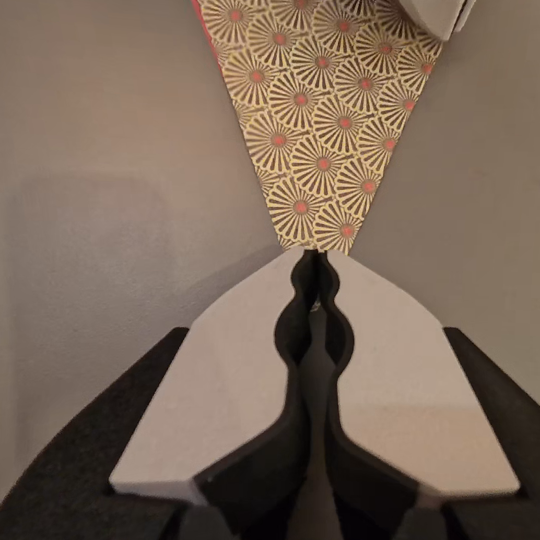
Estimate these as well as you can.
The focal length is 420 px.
the spot at column 71, row 433 or the spot at column 382, row 218 nearer to camera the spot at column 71, row 433
the paper at column 319, row 95 or the spot at column 387, row 392 nearer to camera the spot at column 387, row 392
the spot at column 35, row 43 or the spot at column 335, row 506 nearer to camera the spot at column 335, row 506
Let me know the depth of the spot at column 86, row 228. 14.9 cm
Estimate the camera's range to the spot at column 47, row 136. 15.6 cm
